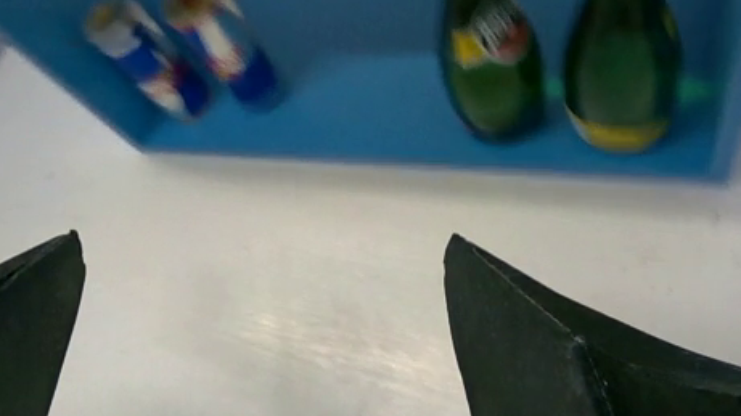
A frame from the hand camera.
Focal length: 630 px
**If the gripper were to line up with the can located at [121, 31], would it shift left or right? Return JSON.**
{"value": "left"}

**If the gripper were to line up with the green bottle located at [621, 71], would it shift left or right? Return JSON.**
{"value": "right"}

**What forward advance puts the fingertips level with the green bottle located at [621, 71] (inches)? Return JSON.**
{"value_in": 8.0}

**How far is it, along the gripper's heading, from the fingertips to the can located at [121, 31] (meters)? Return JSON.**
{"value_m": 0.348}

